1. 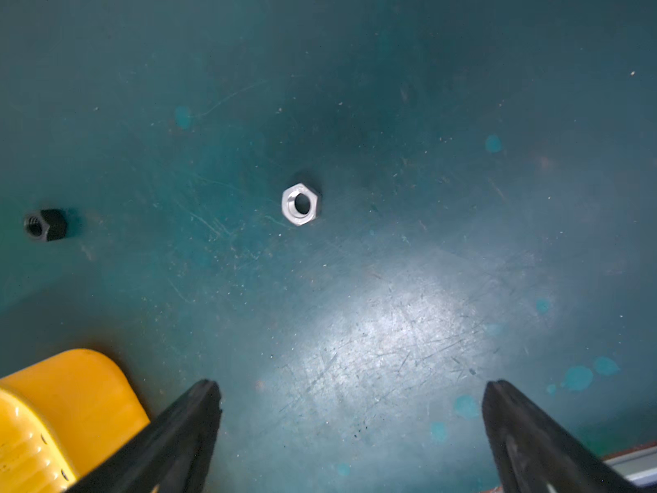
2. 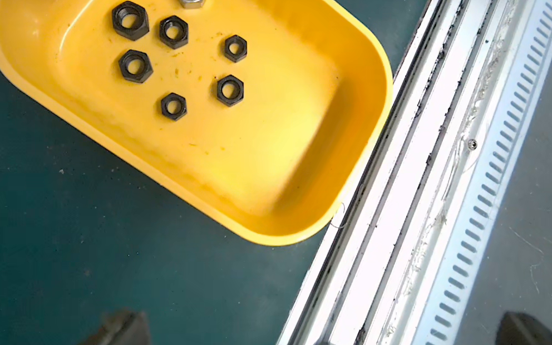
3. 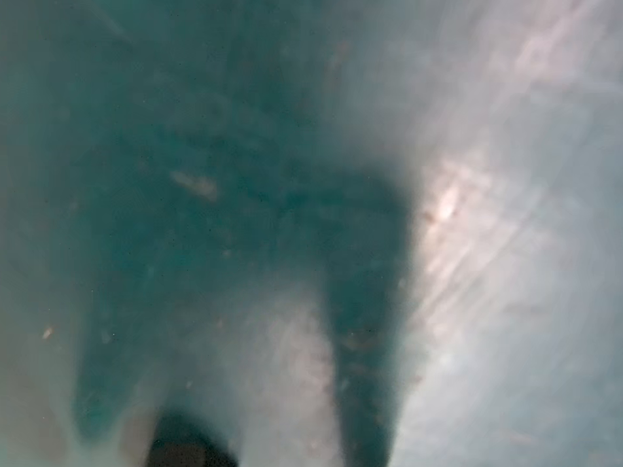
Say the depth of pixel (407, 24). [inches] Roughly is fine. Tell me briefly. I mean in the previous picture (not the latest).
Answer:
Roughly 13in from the viewpoint.
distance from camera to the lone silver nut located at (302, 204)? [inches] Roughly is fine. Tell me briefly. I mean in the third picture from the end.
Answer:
Looks like 8in.
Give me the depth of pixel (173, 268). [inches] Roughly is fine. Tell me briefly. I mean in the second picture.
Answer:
Approximately 12in.
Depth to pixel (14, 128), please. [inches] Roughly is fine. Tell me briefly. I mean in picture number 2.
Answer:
11in from the camera.
